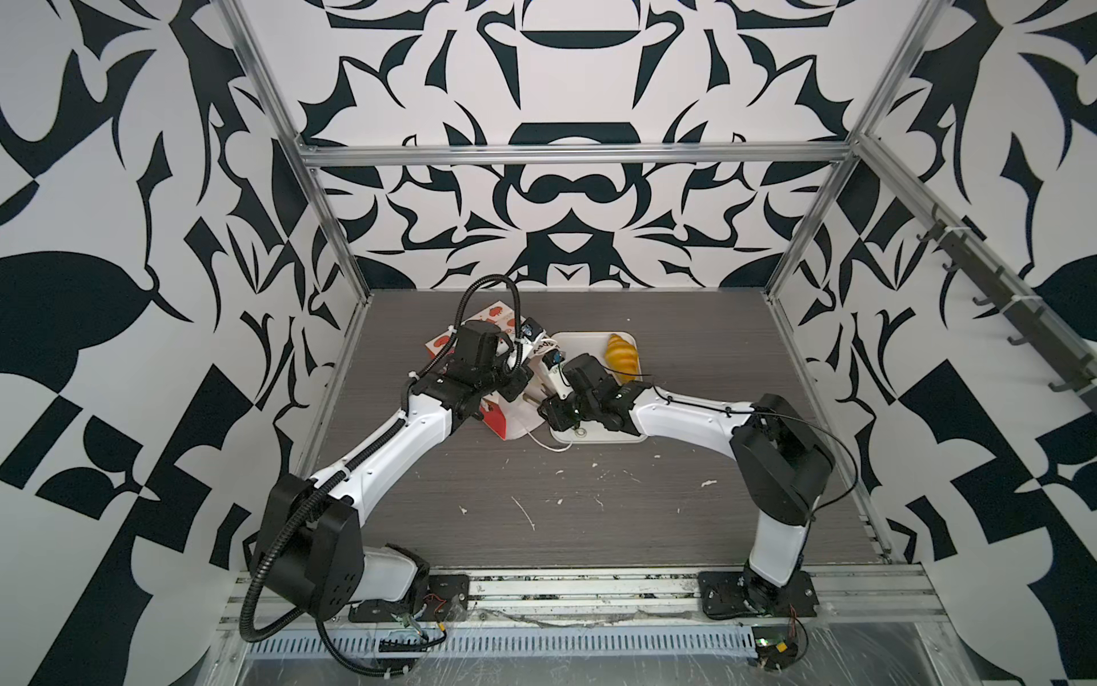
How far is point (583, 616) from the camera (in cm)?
73.7
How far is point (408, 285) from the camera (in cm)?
127.2
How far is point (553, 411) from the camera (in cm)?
80.6
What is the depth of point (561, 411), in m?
0.814
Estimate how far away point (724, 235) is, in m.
1.141
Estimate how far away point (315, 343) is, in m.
1.014
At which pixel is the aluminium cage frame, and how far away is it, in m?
(908, 591), 0.770 m
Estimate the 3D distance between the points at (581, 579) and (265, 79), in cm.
110.3
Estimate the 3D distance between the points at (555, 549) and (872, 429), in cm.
69.7
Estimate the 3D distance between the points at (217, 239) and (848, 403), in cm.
129.1
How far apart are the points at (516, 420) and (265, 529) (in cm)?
56.3
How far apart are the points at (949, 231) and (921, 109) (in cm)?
26.8
